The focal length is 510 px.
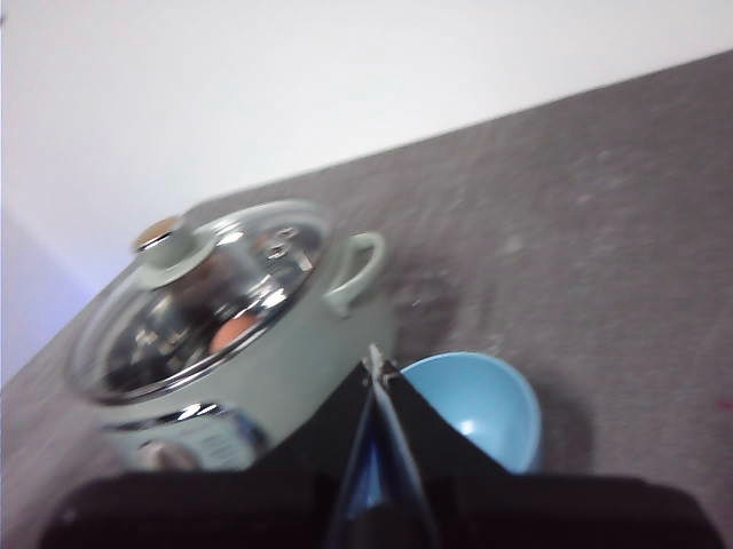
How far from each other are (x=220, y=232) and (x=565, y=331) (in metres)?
0.320

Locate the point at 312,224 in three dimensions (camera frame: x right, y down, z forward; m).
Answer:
(-0.052, -0.039, 0.417)

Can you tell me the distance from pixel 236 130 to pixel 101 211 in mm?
476

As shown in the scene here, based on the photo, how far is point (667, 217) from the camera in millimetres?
445

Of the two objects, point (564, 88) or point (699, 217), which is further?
point (564, 88)

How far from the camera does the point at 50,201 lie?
48.62 inches

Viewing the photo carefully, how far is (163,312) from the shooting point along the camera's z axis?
484mm

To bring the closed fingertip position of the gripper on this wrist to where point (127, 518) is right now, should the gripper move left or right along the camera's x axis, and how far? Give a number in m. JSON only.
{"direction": "left", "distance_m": 0.025}

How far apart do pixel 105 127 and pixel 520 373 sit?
980mm

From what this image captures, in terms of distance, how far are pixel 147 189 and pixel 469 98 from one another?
722 millimetres

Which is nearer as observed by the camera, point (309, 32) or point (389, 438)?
point (389, 438)

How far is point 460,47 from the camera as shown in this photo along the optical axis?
72.4 centimetres

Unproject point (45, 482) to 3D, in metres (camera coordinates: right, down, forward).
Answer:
(-0.345, 0.219, 0.539)

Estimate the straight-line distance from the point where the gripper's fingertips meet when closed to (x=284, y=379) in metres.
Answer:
0.220

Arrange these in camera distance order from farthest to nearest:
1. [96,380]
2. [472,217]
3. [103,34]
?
[103,34] → [472,217] → [96,380]

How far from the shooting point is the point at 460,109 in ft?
2.571

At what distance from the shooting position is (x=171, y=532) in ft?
0.172

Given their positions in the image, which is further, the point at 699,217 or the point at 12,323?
the point at 12,323

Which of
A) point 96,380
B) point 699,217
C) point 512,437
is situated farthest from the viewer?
point 699,217

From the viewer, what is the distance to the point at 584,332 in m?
0.388

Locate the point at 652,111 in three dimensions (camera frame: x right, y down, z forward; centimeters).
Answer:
(31.3, -18.3, 58.7)

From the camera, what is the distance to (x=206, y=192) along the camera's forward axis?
107.1 centimetres

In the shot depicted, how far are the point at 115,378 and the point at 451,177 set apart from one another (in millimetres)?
459

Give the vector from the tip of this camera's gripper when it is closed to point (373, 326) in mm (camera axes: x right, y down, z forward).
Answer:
(-1, 15, 262)

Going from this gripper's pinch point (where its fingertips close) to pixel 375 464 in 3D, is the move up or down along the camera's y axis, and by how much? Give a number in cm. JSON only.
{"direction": "down", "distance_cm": 1.8}

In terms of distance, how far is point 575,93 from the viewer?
715 millimetres

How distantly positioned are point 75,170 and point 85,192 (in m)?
0.059
